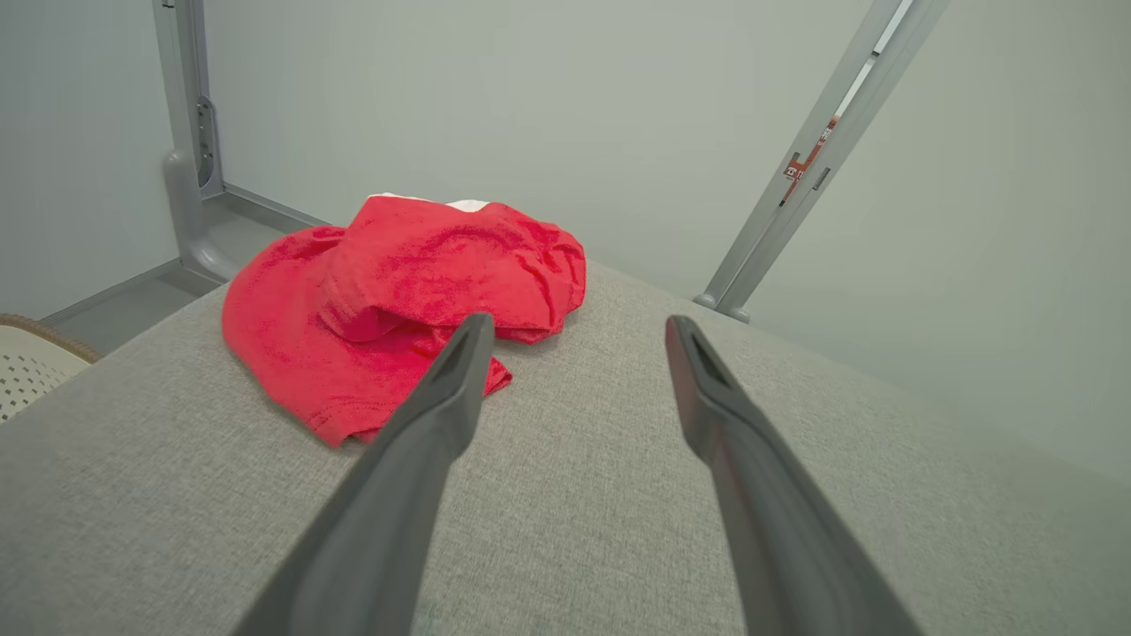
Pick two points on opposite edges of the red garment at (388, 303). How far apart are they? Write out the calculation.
Real size ~ 22.6 cm
Endpoints: (257, 378), (535, 220)
Apparent size = sqrt((535 - 257)**2 + (378 - 220)**2) = 320 px
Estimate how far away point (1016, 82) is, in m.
0.510
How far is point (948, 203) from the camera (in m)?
0.597
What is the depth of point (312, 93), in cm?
75.7
